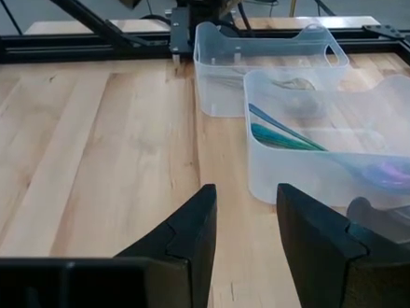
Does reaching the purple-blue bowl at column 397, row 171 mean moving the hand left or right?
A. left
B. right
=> B.
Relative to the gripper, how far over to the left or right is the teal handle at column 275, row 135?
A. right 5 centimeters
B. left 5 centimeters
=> A.
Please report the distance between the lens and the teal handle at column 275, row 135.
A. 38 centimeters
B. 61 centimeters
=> A.
